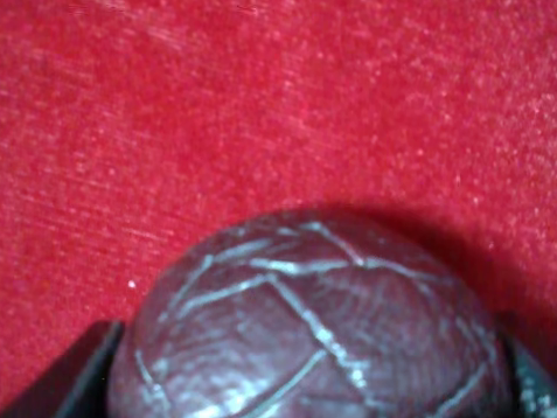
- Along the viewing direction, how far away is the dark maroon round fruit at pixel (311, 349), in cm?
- about 8.5 cm
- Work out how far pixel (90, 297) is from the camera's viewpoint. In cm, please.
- about 13.7 cm
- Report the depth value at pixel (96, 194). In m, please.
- about 0.129 m
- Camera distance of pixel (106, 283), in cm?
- about 13.6 cm
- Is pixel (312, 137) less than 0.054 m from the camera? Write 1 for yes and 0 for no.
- 0
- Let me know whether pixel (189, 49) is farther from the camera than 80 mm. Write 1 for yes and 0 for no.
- 1
